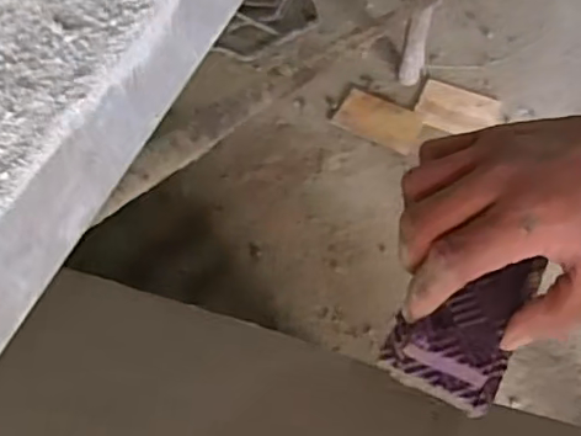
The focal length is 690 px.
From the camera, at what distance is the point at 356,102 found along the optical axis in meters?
1.334

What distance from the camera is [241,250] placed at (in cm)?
119.4

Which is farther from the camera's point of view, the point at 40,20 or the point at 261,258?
the point at 261,258

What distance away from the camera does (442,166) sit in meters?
0.337

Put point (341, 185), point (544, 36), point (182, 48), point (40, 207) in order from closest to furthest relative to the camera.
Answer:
point (40, 207), point (182, 48), point (341, 185), point (544, 36)

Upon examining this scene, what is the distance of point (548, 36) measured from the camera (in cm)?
143.3

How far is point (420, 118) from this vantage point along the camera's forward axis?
131.6cm

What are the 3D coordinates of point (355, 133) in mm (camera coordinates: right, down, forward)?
(124, -162, 1310)

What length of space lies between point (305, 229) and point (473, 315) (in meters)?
0.883

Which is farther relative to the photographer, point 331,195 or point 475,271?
point 331,195

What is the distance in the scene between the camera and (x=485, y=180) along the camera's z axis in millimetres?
314

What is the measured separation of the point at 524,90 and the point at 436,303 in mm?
1150

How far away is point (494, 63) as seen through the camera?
1.399 m

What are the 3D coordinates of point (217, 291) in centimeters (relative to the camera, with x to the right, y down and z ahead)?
(-12.1, 12.2, 114.8)

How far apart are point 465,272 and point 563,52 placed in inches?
49.73

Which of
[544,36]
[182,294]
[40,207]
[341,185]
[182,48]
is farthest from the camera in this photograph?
[544,36]

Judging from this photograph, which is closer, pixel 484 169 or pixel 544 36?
pixel 484 169

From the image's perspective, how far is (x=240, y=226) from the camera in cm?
121.8

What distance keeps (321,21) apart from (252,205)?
43.3cm

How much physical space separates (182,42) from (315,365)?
0.791ft

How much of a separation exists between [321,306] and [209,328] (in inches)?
30.06

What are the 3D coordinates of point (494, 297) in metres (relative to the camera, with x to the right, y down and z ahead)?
(0.103, 0.040, 0.341)

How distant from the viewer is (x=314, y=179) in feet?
4.144
